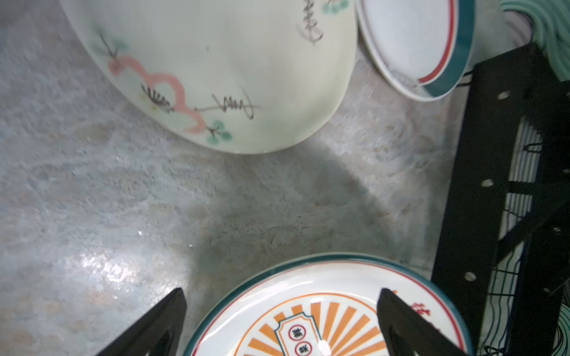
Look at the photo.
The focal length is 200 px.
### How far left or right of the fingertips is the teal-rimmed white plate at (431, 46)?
right by 7.2 inches

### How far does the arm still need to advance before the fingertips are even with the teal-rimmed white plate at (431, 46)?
8.8 inches

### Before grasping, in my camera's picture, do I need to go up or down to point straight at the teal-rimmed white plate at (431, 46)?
up

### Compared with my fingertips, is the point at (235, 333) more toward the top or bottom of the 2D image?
bottom

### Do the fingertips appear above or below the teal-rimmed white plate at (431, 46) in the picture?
below

